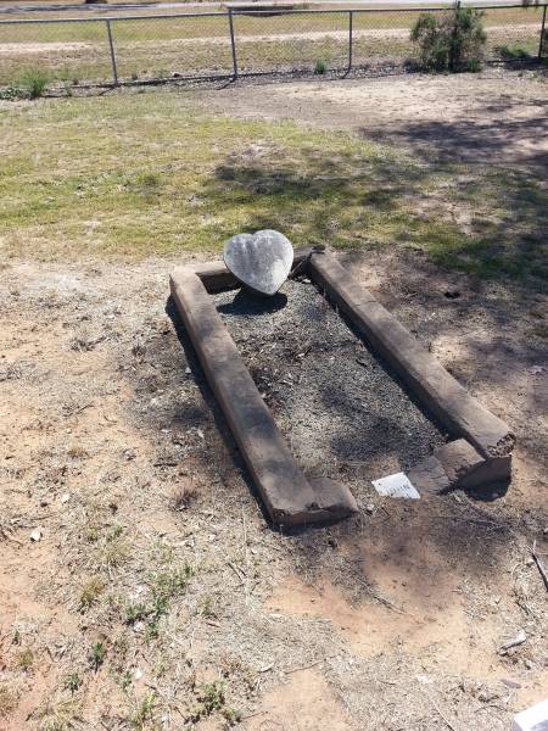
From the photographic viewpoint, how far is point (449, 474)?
3402mm

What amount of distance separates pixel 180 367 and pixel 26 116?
8.48 metres

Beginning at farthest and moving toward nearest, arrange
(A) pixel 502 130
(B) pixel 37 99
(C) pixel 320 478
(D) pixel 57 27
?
1. (D) pixel 57 27
2. (B) pixel 37 99
3. (A) pixel 502 130
4. (C) pixel 320 478

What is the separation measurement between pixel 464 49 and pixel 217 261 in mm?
11233

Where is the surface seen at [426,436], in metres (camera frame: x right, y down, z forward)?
(0.83, 0.38, 3.73)

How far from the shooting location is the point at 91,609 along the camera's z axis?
2838mm

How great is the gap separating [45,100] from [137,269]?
26.7ft

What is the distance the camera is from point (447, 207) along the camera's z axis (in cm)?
693

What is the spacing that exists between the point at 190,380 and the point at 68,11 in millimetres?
29974

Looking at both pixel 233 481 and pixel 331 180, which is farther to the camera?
pixel 331 180

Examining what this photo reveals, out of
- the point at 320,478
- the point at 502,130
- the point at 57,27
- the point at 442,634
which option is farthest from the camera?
the point at 57,27

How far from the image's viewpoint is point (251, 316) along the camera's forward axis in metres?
4.94

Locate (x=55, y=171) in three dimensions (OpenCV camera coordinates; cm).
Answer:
(-265, -235, 836)

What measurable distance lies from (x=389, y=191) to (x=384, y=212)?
64cm

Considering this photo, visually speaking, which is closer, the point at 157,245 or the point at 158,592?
the point at 158,592

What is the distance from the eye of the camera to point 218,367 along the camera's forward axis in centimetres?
402

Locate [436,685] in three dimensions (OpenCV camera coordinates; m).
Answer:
(0.60, 1.18, 2.54)

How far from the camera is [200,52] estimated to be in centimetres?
1639

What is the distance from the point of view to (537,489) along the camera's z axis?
3.43 meters

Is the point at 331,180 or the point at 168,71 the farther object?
the point at 168,71

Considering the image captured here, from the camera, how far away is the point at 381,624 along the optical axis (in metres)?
2.77

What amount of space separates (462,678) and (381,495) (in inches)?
38.3

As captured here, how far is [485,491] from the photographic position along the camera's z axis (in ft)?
11.2
